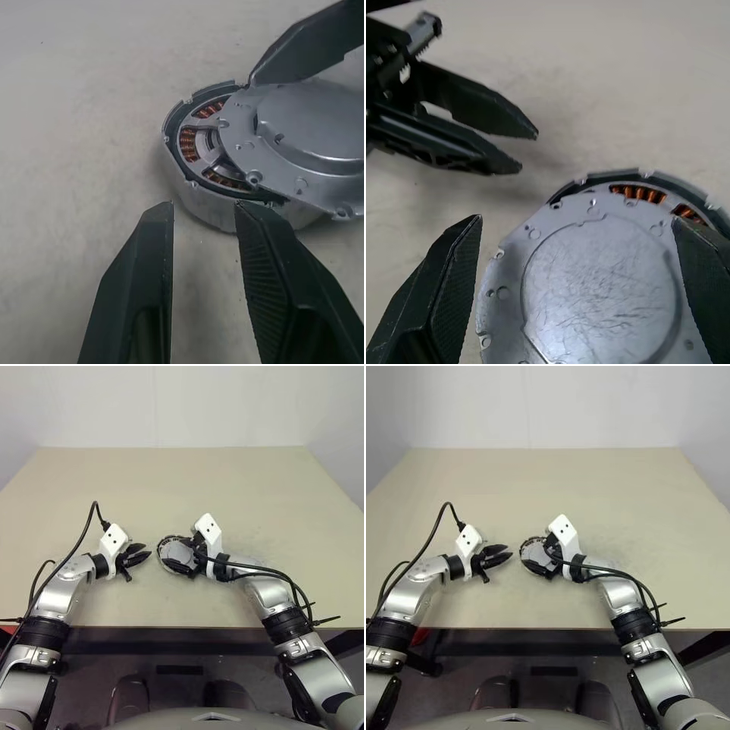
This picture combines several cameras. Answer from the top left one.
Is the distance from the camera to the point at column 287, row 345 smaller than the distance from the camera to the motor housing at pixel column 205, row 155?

Yep.

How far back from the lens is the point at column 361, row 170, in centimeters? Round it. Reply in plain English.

The camera sees the point at column 361, row 170 at a depth of 12 centimeters.

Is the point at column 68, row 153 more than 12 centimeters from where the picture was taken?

Yep.

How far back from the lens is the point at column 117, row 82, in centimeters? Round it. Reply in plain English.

From where the picture was taken, the point at column 117, row 82 is about 22 centimeters away.

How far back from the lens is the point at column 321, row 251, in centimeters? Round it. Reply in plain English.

Looking through the camera, the point at column 321, row 251 is about 13 centimeters away.

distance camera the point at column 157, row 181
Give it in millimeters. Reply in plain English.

The point at column 157, row 181 sits 161 millimeters from the camera.

